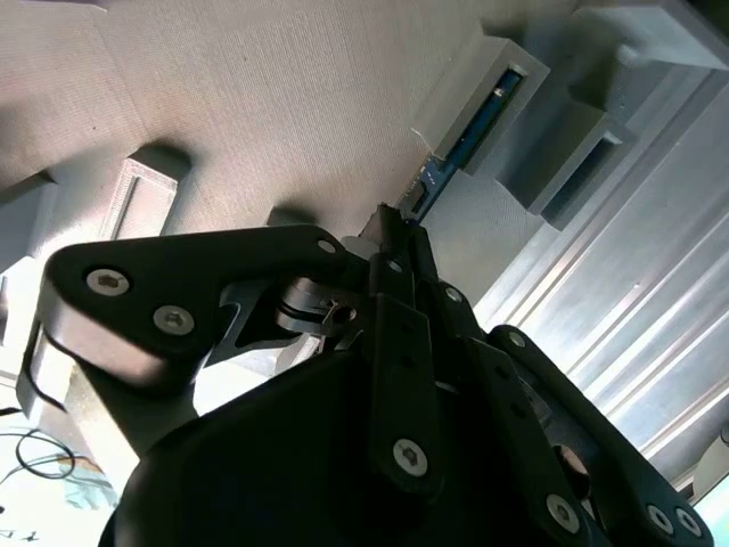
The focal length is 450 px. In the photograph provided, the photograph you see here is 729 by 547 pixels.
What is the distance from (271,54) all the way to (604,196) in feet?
0.425

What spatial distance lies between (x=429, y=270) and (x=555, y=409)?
53 millimetres

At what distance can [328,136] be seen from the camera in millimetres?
149

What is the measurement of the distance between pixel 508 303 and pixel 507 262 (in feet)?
0.077

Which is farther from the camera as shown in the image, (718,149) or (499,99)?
(718,149)

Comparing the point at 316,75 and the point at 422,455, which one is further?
the point at 316,75

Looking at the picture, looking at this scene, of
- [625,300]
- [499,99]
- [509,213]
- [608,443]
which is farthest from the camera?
[625,300]

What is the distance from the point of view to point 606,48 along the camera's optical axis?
13.9cm

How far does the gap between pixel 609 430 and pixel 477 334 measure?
3.6 cm

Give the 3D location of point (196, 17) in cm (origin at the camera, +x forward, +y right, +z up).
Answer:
(13.0, -4.9, 7.4)

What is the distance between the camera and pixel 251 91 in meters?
0.141

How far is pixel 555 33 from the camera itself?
136 mm

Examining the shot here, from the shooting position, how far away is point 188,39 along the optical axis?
13.3 cm

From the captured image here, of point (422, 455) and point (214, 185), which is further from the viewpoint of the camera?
point (214, 185)

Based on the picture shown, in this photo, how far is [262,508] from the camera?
5.6 centimetres

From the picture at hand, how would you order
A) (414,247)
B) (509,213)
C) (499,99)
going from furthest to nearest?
(509,213) > (414,247) > (499,99)

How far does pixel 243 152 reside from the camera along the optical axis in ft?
0.493

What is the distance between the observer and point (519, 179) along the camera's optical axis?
0.150 m

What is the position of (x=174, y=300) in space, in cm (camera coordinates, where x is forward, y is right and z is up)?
(7.9, -3.3, -0.5)

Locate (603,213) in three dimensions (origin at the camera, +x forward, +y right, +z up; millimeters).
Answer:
(173, 93, 22)

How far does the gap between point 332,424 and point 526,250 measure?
0.435 feet

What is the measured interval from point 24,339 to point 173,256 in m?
0.157

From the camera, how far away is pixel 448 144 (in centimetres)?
12.7
